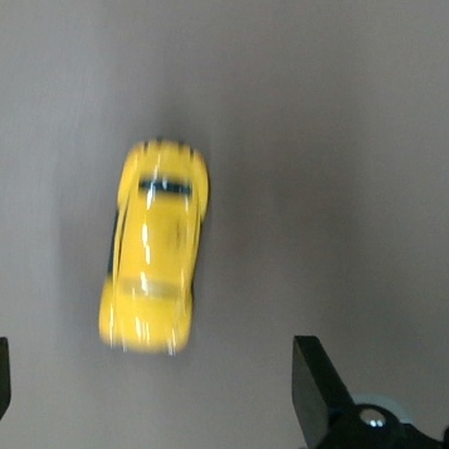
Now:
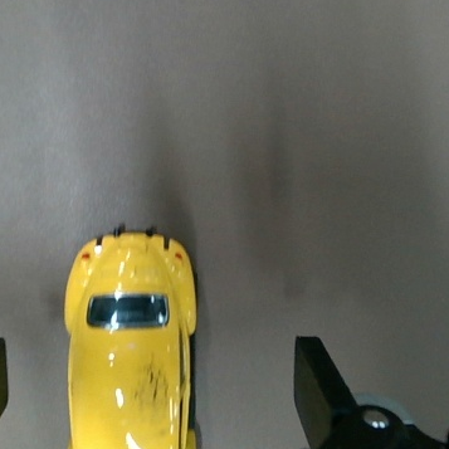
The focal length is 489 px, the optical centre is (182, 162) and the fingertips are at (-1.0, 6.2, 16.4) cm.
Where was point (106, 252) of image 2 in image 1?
[150, 150]
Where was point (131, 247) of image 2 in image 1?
[168, 150]
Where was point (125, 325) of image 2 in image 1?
[165, 192]
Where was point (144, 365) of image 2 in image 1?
[175, 220]
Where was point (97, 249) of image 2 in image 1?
[144, 147]
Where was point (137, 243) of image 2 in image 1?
[173, 148]
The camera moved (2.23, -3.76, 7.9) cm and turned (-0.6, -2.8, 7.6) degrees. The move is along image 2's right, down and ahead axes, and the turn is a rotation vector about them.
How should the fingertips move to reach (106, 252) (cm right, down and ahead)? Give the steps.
In image 1: (150, 150)
Lens distortion: small
With the camera's turn undone = (150, 150) rotated by (0.6, 2.8, -7.6) degrees = (172, 148)
Parallax in y = 148 − 252 = -104 px
Pixels from centre = 148 − 162 = -14 px
Depth = (focal length × move down − pixels from centre × move ahead) / parallax = (489 × (-3.76) − (-14) × 7.9) / (-104) = (-1838.64 − (-110.6)) / (-104) = -1728.04 / (-104) = 16.6 cm
Right of the camera = (x − centre x) × depth / focal length = (106 − 182) × 16.6 / 489 = -2.6 cm
Down from the camera = (y − centre y) × depth / focal length = (252 − 162) × 16.6 / 489 = 3.1 cm
From the fingertips = (right, down, depth) − fingertips = (-2.6, 3.1, 16.6) − (-1.0, 6.2, 16.4) = (-1.6, -3.1, 0.2) cm
Between the fingers? no
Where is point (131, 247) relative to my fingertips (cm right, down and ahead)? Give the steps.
In image 1: (168, 150)
Lens distortion: small
With the camera's turn undone = (168, 150) rotated by (0.6, 2.8, -7.6) degrees = (190, 145)
Parallax in y = 145 − 247 = -102 px
Pixels from centre = 145 − 162 = -17 px
Depth = (focal length × move down − pixels from centre × move ahead) / parallax = (489 × (-3.76) − (-17) × 7.9) / (-102) = (-1838.64 − (-134.3)) / (-102) = -1704.34 / (-102) = 16.7 cm
Right of the camera = (x − centre x) × depth / focal length = (131 − 182) × 16.7 / 489 = -1.7 cm
Down from the camera = (y − centre y) × depth / focal length = (247 − 162) × 16.7 / 489 = 2.9 cm
From the fingertips = (right, down, depth) − fingertips = (-1.7, 2.9, 16.7) − (-1.0, 6.2, 16.4) = (-0.7, -3.3, 0.3) cm
Between the fingers? no
